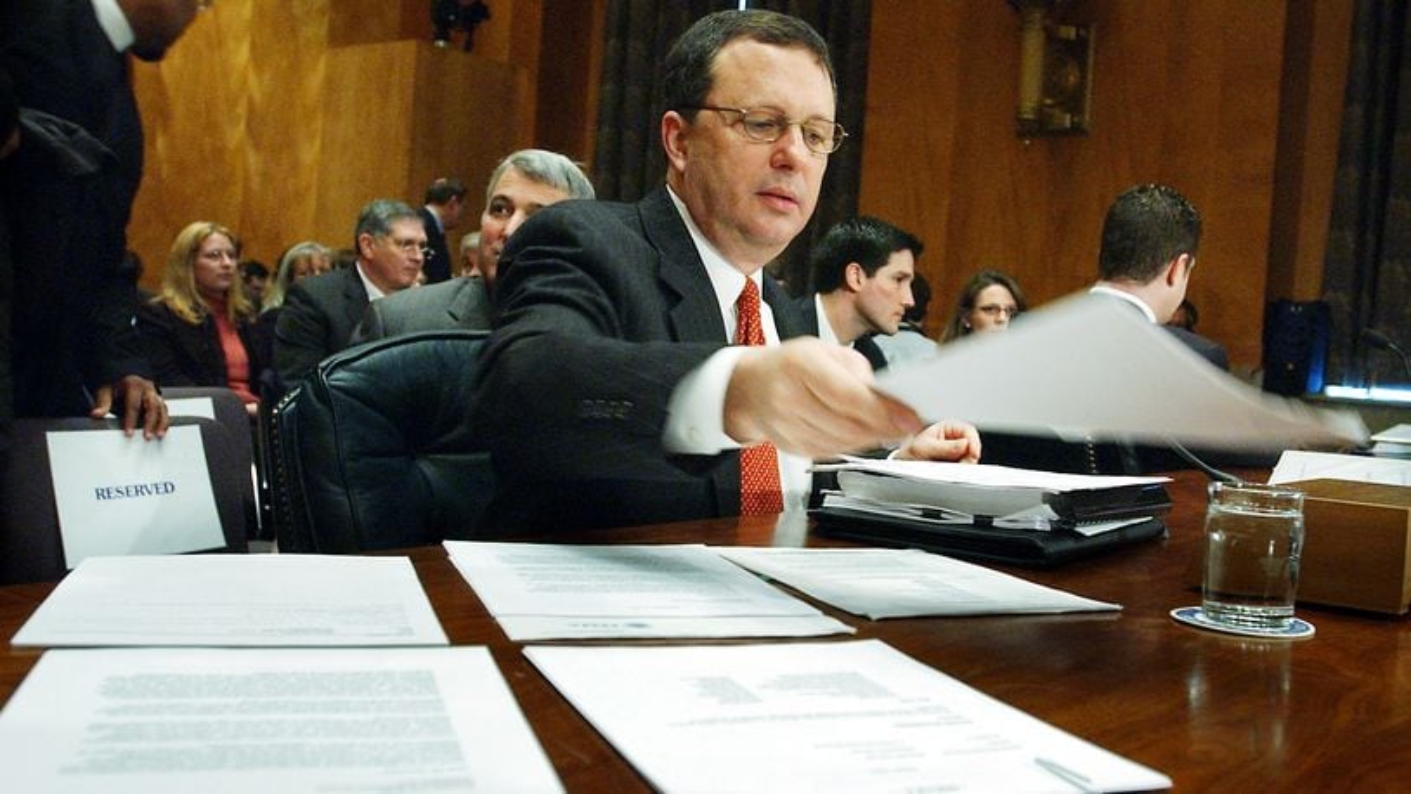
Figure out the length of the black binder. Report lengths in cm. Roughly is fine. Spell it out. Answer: thirty-five centimetres
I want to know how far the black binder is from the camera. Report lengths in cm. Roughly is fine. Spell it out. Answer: one hundred ninety-seven centimetres
